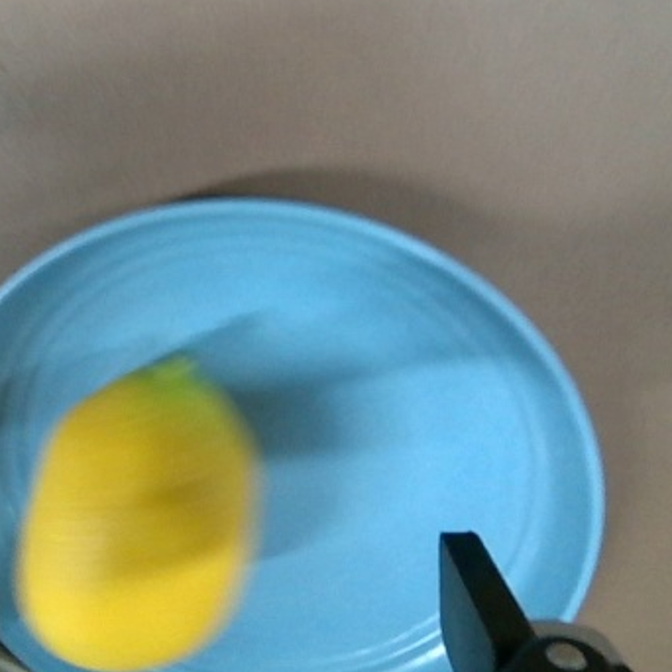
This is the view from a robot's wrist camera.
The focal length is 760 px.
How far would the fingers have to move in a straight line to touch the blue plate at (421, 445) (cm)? 8.2
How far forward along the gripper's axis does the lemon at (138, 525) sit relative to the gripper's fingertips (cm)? 1.8
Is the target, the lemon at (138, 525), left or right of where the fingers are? left
